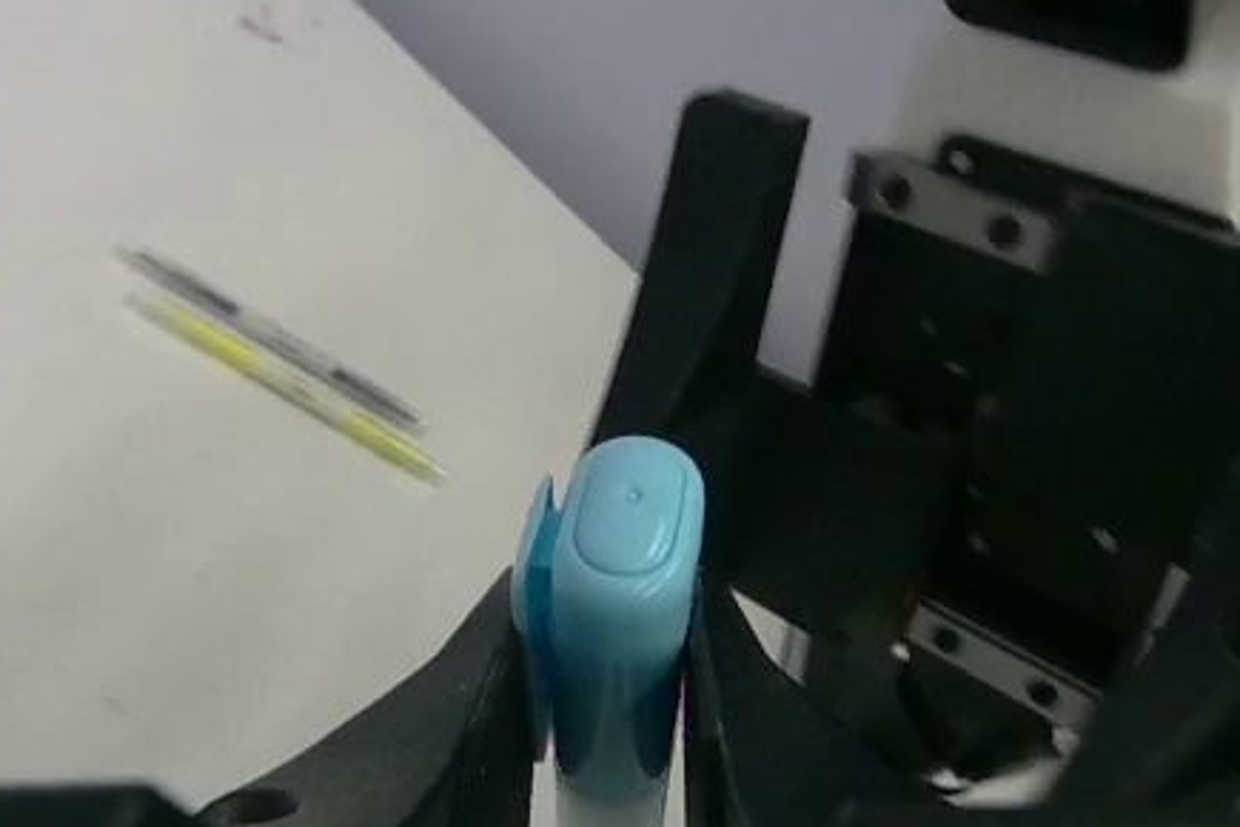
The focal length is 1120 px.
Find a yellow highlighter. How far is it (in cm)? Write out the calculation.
Pixel: (175, 317)
Endpoints: (135, 294), (445, 475)
Span in pixels = √((445 - 135)² + (475 - 294)²) = 359 px
Physical span ≈ 14.6 cm
Depth = focal length × physical span / span in pixels = 1120 × 14.6 / 359 = 45.5 cm
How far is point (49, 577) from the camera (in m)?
0.357
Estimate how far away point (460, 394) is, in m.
0.534
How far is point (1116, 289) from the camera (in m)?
0.167
